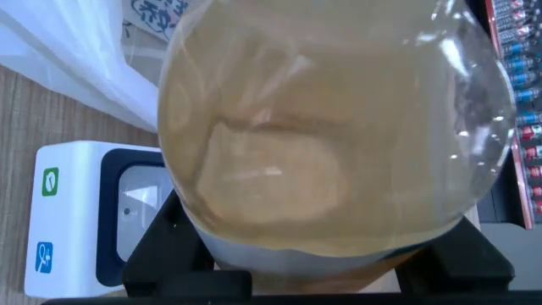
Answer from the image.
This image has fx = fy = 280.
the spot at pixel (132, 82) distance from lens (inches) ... 7
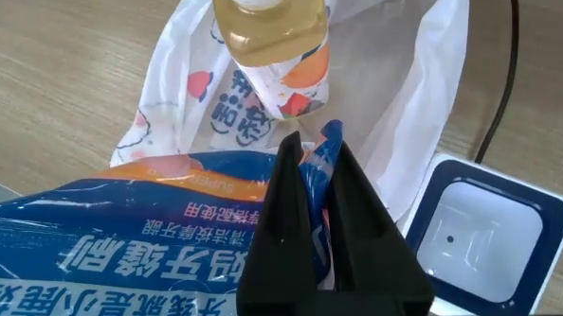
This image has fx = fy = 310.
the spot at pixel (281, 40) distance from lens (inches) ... 7
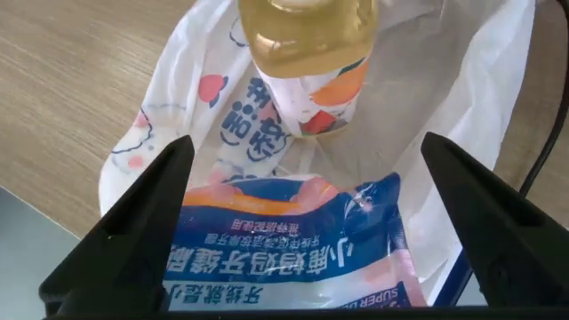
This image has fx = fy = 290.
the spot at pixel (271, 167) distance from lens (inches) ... 10
